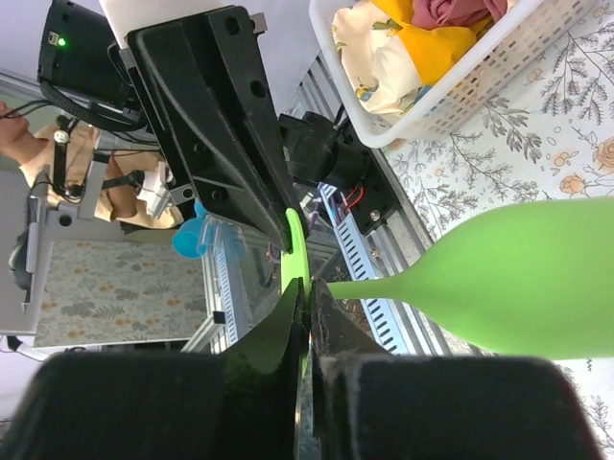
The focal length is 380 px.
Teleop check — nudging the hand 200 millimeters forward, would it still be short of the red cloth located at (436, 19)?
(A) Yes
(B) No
(A) Yes
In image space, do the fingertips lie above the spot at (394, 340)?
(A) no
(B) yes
(B) yes
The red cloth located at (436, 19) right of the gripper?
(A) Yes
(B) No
(A) Yes
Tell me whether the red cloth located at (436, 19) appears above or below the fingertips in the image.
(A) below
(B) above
(B) above
